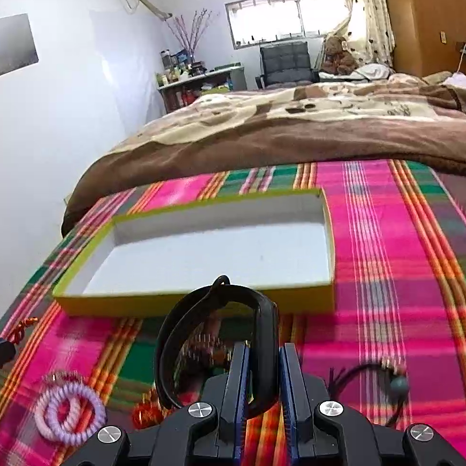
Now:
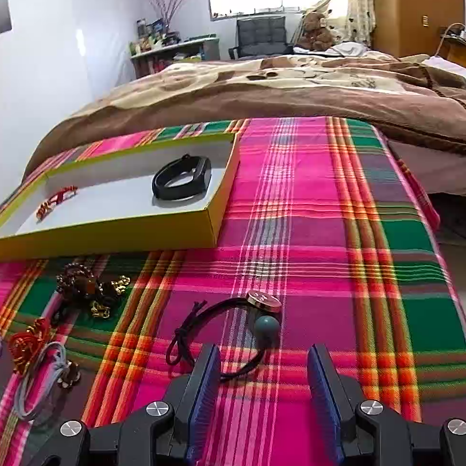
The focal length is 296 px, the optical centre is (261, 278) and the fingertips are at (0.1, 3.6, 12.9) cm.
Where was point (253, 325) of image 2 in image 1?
[386, 386]
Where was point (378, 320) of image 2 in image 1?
out of view
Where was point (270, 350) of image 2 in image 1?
[403, 405]
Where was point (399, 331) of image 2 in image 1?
out of view
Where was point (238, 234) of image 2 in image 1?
[350, 298]
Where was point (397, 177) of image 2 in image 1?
out of view
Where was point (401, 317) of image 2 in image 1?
out of view
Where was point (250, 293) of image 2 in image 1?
[380, 359]
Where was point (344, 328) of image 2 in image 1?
[455, 381]
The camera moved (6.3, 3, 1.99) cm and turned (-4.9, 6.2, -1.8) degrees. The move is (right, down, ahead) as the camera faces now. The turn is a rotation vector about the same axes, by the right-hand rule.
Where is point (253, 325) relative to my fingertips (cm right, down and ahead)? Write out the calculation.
Same point in image 1: (386, 386)
Lens distortion: too large to triangulate
Estimated depth ≈ 16.3 cm
Right of the camera = (x − centre x) × depth / focal length = (253 − 261) × 16.3 / 296 = -0.4 cm
Down from the camera = (y − centre y) × depth / focal length = (325 − 278) × 16.3 / 296 = 2.6 cm
Offset = (right, down, depth) − fingertips = (-0.4, 2.6, 16.3) − (0.1, 3.6, 12.9) = (-0.5, -1.0, 3.4) cm
Would the fingertips close on that exact spot? no
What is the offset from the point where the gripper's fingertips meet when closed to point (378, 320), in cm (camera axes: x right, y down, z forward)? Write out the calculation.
Same point in image 1: out of view, so can't triangulate
Estimated depth ≈ 15.6 cm
Right of the camera ≈ 6.6 cm
Down from the camera ≈ 2.4 cm
Offset = (right, down, depth) − fingertips = (6.6, 2.4, 15.6) − (0.1, 3.6, 12.9) = (6.5, -1.2, 2.7) cm
Would the fingertips close on that exact spot? no
